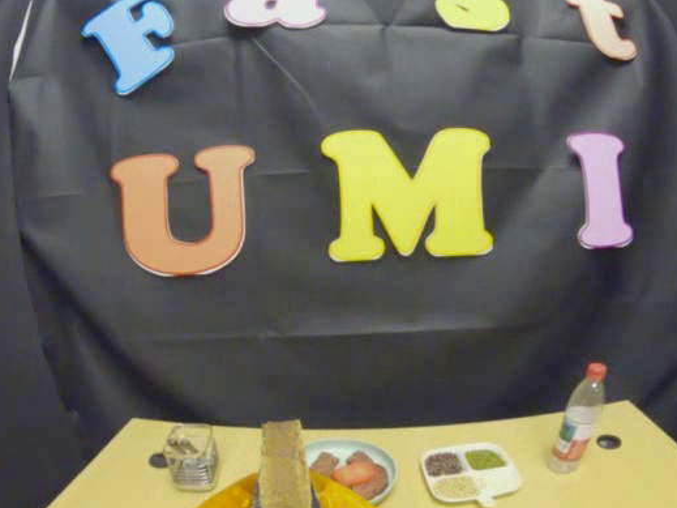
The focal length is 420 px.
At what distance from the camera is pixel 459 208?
0.884 metres

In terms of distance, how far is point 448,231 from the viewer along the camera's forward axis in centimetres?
89.1

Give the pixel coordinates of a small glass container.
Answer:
[191,457]

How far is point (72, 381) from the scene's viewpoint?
33.31 inches

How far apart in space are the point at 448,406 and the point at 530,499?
410 mm

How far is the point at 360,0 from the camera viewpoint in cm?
81.8

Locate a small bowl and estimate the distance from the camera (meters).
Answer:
[351,468], 0.608 meters

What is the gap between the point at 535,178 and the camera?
873mm

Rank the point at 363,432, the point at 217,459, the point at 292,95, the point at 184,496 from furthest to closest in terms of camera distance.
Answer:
the point at 292,95 → the point at 363,432 → the point at 217,459 → the point at 184,496

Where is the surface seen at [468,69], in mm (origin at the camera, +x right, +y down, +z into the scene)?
(305, -486, 842)

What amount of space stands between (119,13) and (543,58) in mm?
1050

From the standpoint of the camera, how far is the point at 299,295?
0.888m

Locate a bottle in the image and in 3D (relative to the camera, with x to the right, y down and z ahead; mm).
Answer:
(578, 419), at (404, 296, 555)

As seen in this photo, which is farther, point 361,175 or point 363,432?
point 361,175

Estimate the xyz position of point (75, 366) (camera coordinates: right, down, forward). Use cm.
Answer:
(-64.3, 30.5, 84.8)

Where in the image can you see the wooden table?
[668,503]

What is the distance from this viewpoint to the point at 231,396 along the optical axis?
0.884 meters

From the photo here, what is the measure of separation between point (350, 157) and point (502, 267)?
1.418 ft

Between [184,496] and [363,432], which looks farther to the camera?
[363,432]

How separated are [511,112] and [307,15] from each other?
527mm

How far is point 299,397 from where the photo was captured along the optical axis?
2.941 feet
